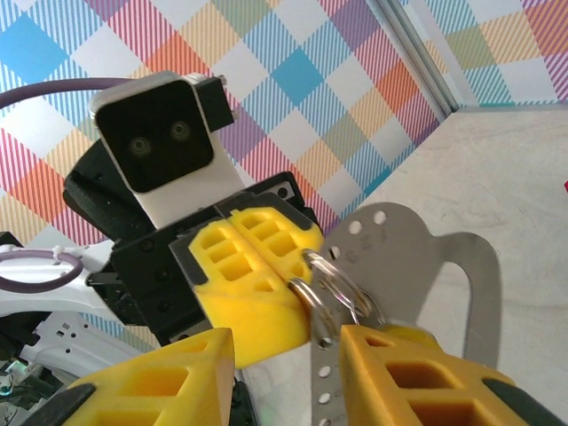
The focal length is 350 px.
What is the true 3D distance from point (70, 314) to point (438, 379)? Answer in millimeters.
About 463 millimeters, straight-line.
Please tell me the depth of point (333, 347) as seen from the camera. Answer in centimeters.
About 11 centimeters.
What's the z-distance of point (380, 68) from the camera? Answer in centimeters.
The camera is 79 centimeters from point (380, 68).
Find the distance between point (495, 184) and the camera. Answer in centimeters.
Around 56 centimeters.
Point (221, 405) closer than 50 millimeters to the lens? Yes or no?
no
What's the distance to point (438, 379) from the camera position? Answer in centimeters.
The camera is 7 centimeters from point (438, 379).
